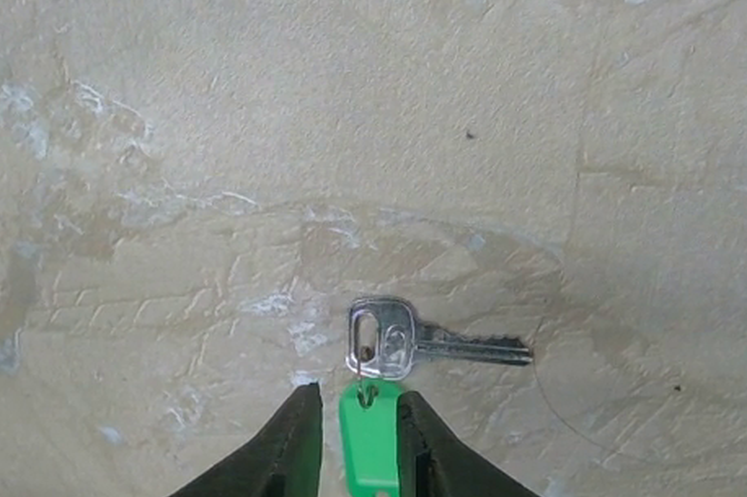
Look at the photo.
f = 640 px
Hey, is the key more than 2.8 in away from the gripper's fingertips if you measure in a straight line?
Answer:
no
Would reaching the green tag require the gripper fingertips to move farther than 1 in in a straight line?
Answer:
yes
